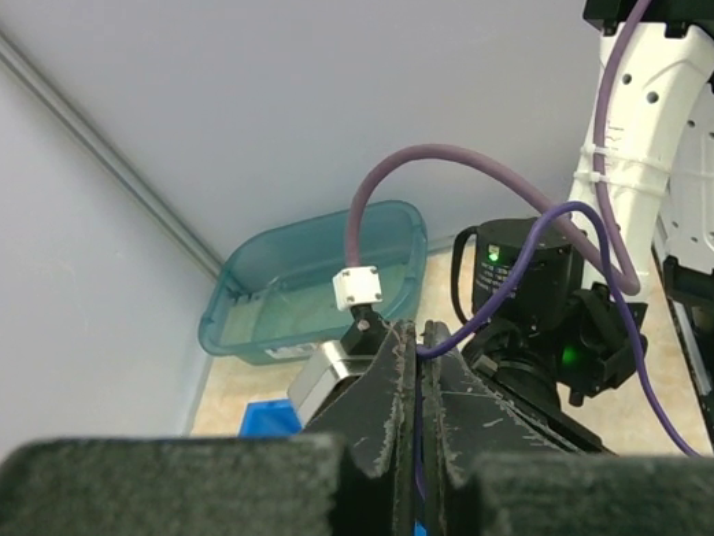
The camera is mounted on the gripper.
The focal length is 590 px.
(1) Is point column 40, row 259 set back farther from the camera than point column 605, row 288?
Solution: yes
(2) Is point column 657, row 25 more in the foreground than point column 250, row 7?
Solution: yes
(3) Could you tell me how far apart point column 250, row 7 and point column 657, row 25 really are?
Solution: 53.8 cm
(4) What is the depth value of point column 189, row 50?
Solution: 80.1 cm
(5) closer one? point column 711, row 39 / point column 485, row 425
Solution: point column 485, row 425
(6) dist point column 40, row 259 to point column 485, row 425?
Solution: 84.4 cm
